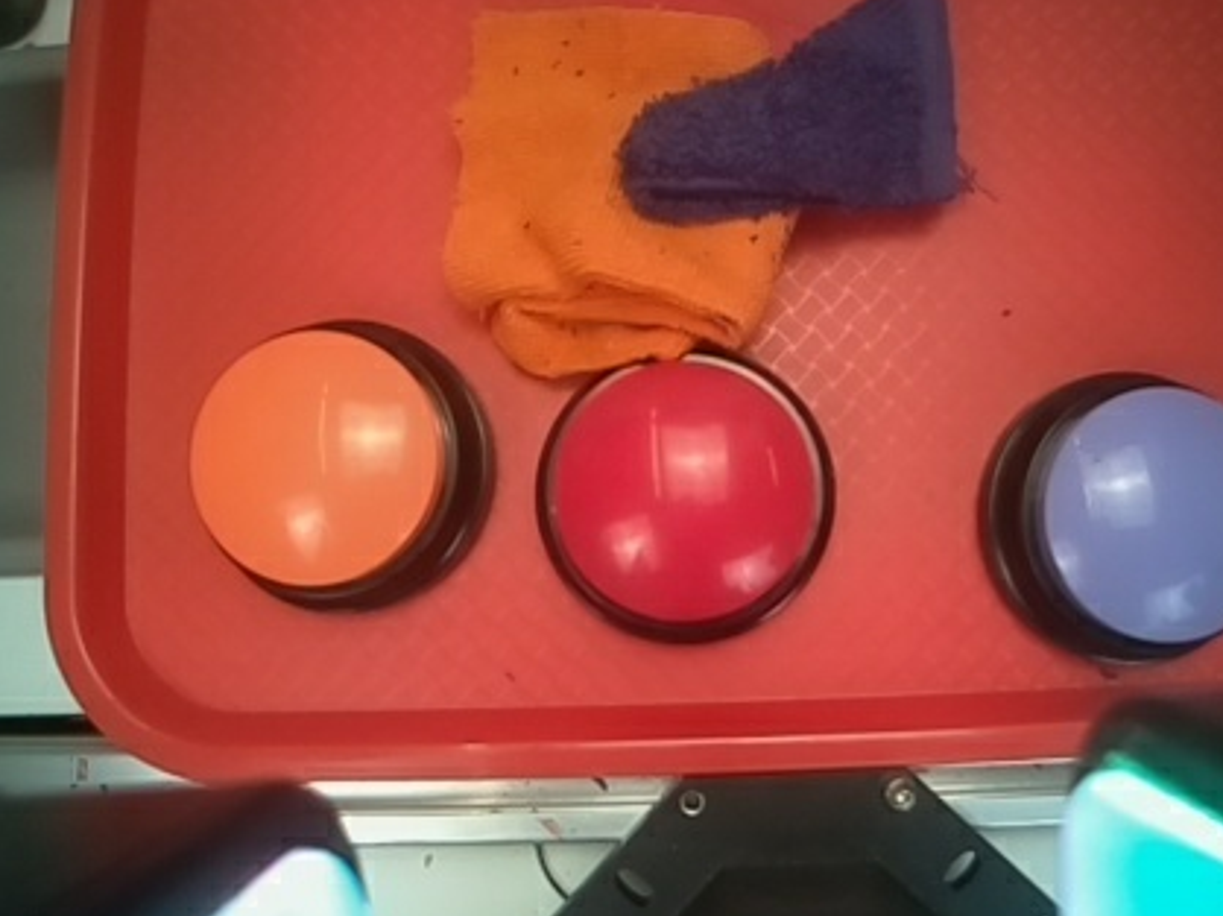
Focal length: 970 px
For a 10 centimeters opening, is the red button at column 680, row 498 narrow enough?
yes
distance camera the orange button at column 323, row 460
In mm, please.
278 millimeters
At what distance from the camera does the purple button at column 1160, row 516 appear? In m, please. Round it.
0.28 meters
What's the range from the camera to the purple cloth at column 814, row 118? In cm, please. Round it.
28 centimeters
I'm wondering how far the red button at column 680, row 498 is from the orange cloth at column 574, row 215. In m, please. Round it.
0.09 meters
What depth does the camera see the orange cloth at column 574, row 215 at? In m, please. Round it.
0.29 meters
